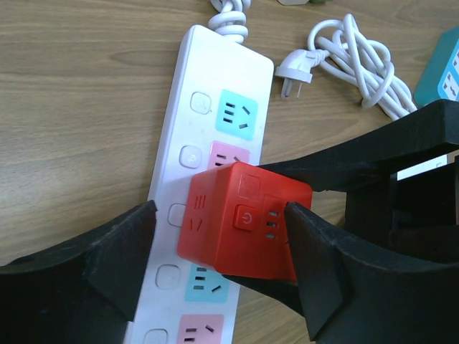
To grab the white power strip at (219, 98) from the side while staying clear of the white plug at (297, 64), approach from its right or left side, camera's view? left
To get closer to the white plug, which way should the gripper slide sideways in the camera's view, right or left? right
